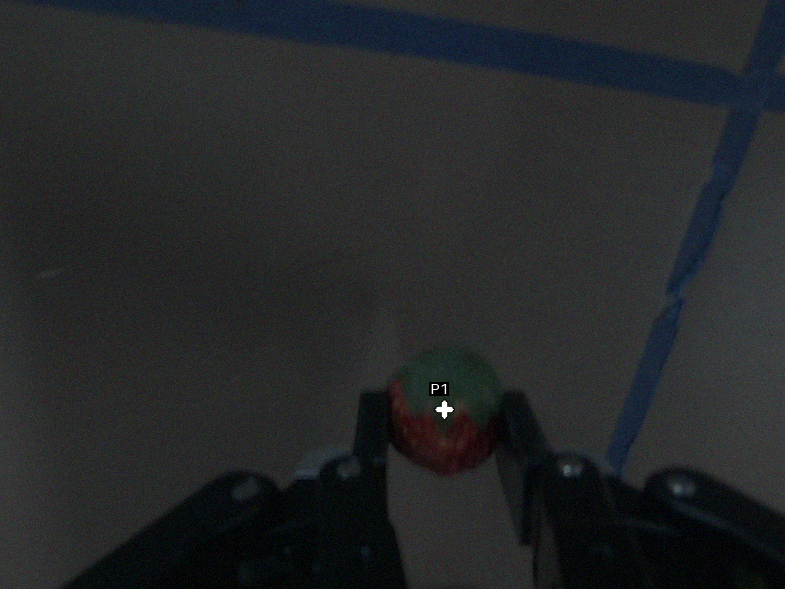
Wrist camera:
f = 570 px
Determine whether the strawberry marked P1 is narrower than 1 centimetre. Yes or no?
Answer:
No.
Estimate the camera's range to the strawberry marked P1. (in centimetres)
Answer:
Approximately 13.9 centimetres.
